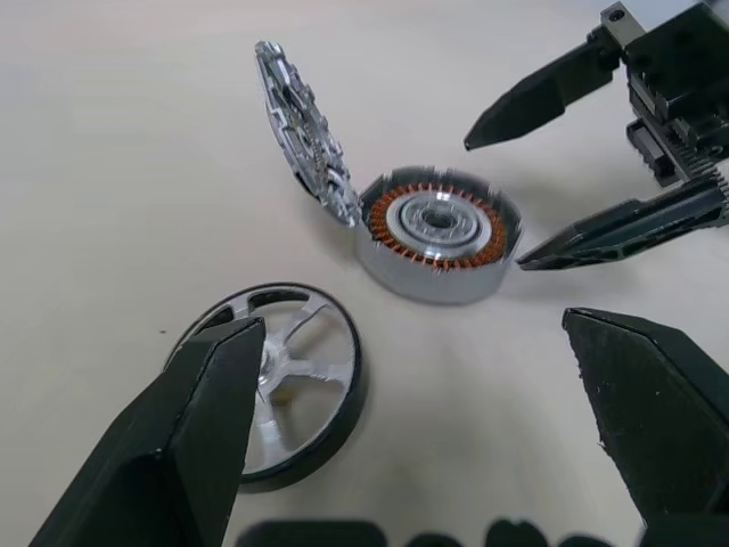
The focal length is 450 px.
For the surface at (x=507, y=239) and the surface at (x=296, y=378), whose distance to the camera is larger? surface at (x=507, y=239)
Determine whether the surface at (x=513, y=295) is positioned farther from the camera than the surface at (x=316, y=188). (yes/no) yes
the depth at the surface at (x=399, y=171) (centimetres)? 25.4
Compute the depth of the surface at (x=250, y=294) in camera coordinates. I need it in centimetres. 19.2
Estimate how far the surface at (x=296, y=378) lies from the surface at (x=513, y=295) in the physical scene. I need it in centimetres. 13.2
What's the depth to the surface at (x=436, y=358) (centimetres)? 20.9
